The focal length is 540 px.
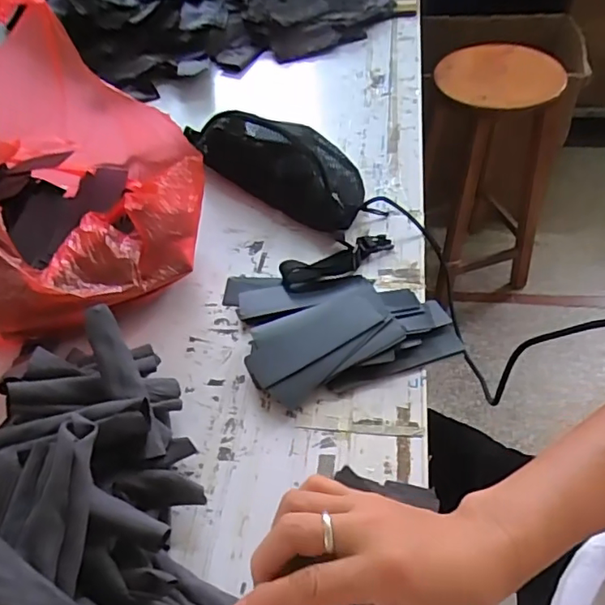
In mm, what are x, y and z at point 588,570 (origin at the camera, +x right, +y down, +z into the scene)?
(207, 194, 386)

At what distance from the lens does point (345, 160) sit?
78.1 cm

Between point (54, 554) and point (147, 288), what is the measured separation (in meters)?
0.292

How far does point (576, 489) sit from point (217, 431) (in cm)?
33.1

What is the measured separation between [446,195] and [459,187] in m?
0.044

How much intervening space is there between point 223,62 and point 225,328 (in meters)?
0.625

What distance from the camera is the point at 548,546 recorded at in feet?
1.012

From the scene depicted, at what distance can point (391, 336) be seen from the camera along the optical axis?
1.864 feet

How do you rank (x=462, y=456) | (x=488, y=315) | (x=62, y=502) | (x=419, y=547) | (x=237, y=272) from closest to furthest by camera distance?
(x=419, y=547), (x=62, y=502), (x=237, y=272), (x=462, y=456), (x=488, y=315)

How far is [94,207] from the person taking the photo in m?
0.740

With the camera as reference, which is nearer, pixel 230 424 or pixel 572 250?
pixel 230 424

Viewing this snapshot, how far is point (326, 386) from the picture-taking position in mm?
560

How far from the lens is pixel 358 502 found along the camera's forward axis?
0.998 feet

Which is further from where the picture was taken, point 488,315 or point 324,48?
point 488,315

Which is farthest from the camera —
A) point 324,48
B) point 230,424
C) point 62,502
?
point 324,48

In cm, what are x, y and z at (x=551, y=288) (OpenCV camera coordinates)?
(75.2, -4.1, 164.8)

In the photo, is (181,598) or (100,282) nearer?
(181,598)

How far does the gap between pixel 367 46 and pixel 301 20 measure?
0.134 meters

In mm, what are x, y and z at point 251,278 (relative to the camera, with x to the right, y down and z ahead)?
(-64, -29, 680)

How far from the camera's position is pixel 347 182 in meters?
0.755

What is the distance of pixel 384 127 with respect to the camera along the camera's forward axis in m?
0.868

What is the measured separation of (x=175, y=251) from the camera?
627 mm

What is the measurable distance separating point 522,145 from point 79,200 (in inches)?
47.11
